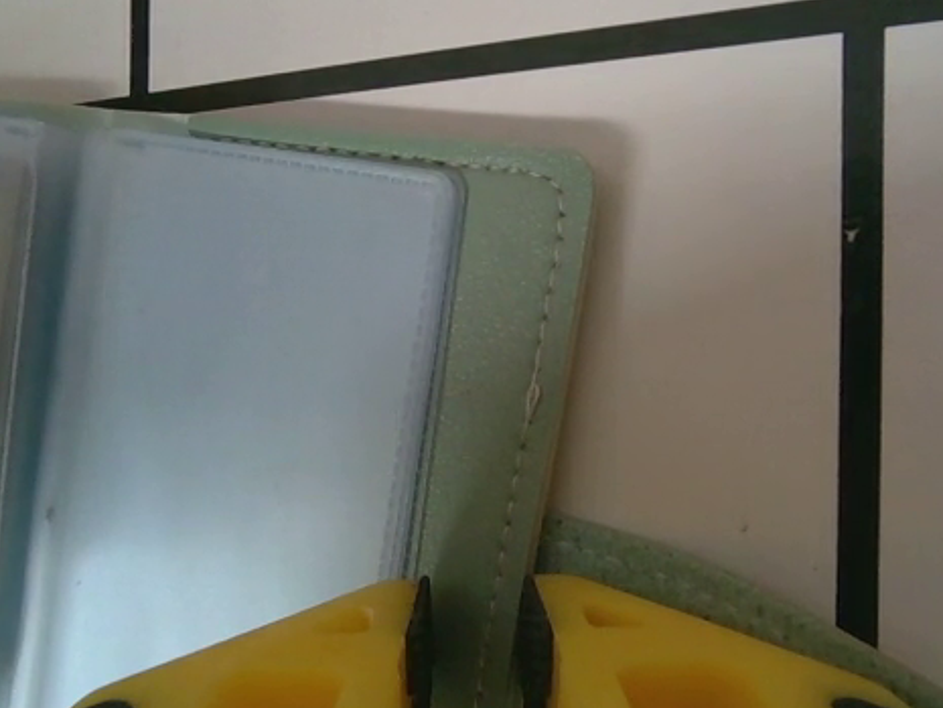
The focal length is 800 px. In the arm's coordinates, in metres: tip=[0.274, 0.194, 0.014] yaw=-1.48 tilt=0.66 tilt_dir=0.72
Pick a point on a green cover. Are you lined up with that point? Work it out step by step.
Green cover: pixel (654, 571)
Going straight down, the gripper lands at: (479, 620)
Gap right in the image ≈ 0.020 m
Gap up in the image ≈ 0.006 m
Image right, in the arm's axes = (cos(yaw), sin(yaw)) = (cos(-1.48), sin(-1.48)) = (0.091, -0.996)
Image up, in the arm's axes = (-sin(yaw), cos(yaw)) = (0.996, 0.091)
Move = gap right × image right + gap up × image up = 0.020 × (0.091, -0.996) + 0.006 × (0.996, 0.091) = (0.008, -0.019) m
Target = tip + move = (0.274, 0.194) + (0.008, -0.019) = (0.282, 0.175) m
Length of the move = √(0.008² + (-0.019)²) = 0.021 m
Lined up (within 0.02 m)? 0.021 ≥ 0.02, so no
